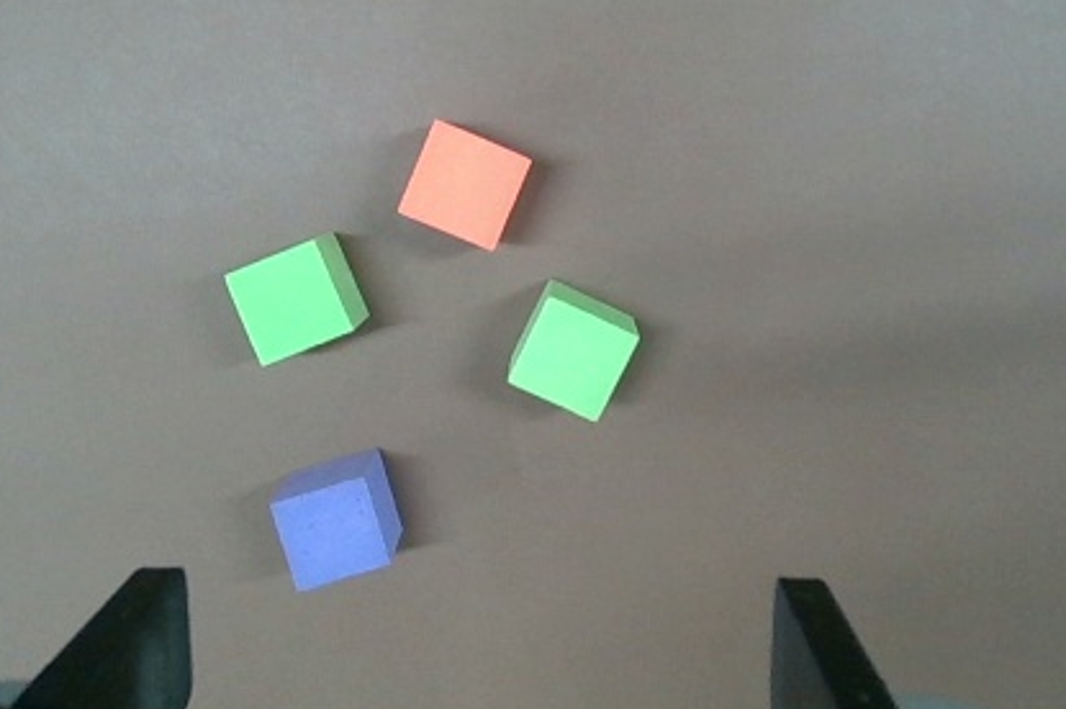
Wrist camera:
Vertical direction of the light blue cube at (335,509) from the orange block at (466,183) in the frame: down
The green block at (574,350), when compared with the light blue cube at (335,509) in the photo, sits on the right.
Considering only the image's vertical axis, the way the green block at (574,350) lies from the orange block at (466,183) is down.
